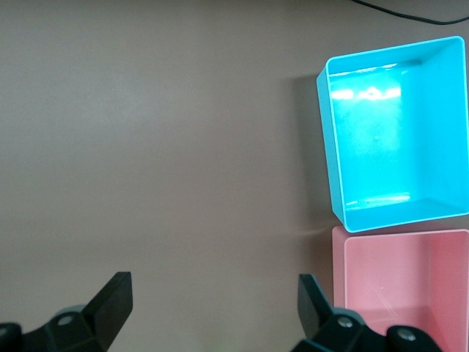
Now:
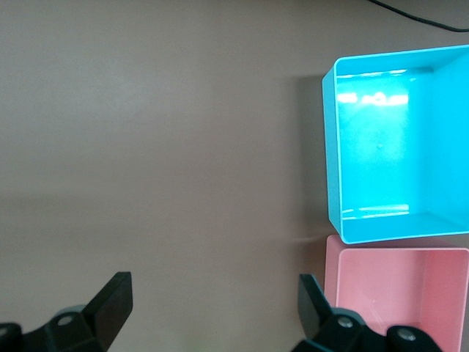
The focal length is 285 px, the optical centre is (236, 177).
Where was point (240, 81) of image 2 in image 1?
[239, 86]
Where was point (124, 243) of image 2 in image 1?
[139, 247]
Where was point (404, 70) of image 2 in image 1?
[394, 64]
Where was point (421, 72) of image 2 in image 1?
[410, 65]
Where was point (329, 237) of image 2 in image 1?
[334, 228]
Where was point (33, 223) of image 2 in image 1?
[52, 233]
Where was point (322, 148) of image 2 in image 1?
[321, 144]
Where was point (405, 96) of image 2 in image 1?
[397, 89]
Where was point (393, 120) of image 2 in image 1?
[387, 112]
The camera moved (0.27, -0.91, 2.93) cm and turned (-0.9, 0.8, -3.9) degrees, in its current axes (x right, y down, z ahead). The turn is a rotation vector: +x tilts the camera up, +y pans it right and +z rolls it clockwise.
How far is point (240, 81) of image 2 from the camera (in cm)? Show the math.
Same point in image 1: (239, 86)
Lens distortion: small
Without the rotation = (239, 86) rotated by (0.9, -0.8, 3.9) degrees = (241, 81)
Parallax in x = 241 − 240 = 1 px, too small to triangulate
Estimated depth ≈ 55.9 cm
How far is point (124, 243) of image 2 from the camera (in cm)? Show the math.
Same point in image 1: (139, 247)
Lens distortion: small
Without the rotation = (139, 247) rotated by (0.9, -0.8, 3.9) degrees = (130, 236)
Parallax in y = 236 − 243 = -7 px, too small to triangulate
Estimated depth ≈ 60.5 cm
